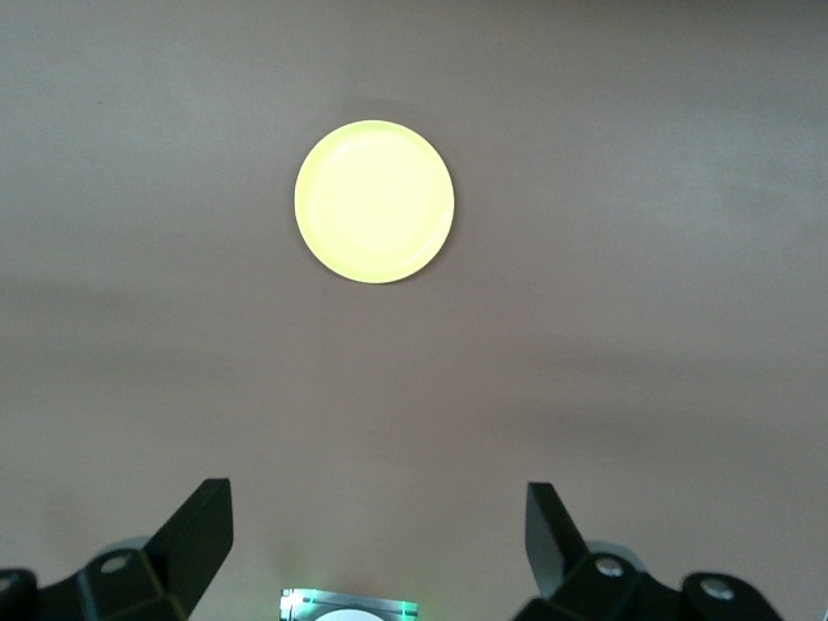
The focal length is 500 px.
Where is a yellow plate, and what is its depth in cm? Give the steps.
Pixel: (375, 193)
Opposite edges: (374, 120), (374, 282)
Span in pixels = 282 - 120 = 162 px
True span ≈ 18.7 cm
Distance = focal length * true span / span in pixels = 500 * 18.7 / 162 = 57.7 cm
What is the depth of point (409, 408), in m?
0.649
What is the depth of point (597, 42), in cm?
55.8
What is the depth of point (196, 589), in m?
0.126
